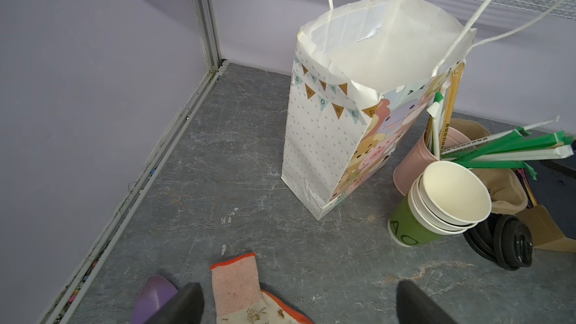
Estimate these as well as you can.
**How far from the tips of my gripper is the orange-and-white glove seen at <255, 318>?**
Approximately 25.3 centimeters

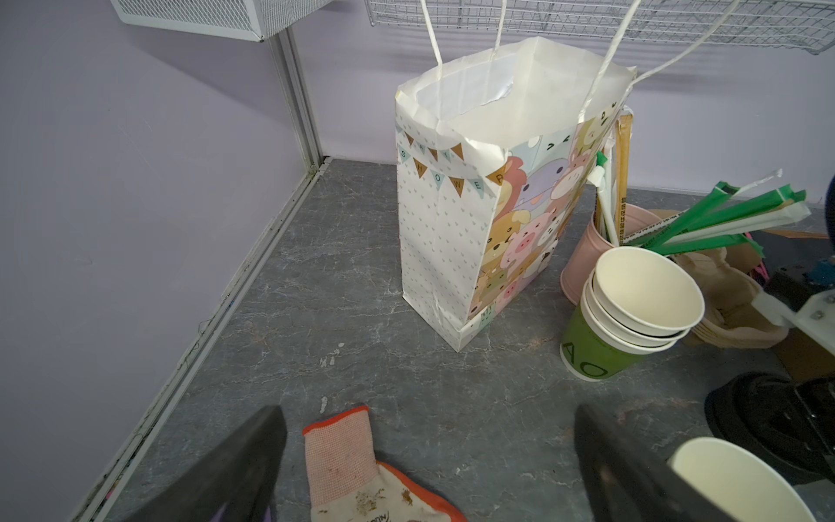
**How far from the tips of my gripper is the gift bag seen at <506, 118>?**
Approximately 36.5 centimeters

